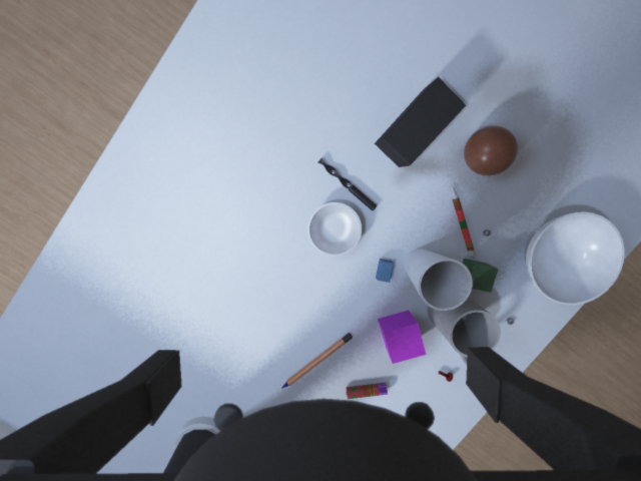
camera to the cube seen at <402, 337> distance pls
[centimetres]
Its depth is about 50.4cm.
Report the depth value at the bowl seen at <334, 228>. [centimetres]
Depth: 52.3cm.
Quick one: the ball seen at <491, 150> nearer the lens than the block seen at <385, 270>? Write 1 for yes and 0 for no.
1
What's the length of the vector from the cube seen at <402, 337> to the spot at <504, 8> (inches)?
Straight line: 18.8in.
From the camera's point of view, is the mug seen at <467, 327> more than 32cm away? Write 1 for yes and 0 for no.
1
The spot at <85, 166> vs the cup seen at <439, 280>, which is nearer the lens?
The nearer one is the cup seen at <439, 280>.
